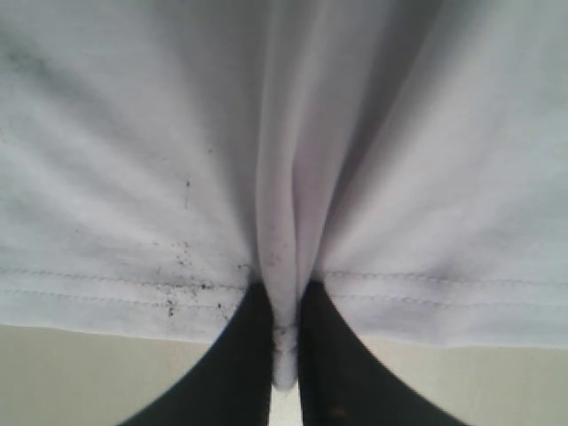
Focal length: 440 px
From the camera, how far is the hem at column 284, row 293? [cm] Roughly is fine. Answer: It's about 11 cm away.
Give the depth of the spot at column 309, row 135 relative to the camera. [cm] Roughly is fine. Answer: Depth: 10 cm.
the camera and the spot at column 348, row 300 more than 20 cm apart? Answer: nope
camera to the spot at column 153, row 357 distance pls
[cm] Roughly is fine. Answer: I'd say 13 cm.
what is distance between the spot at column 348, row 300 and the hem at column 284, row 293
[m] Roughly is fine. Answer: Approximately 0.02 m.
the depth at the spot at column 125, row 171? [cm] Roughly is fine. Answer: Roughly 10 cm.
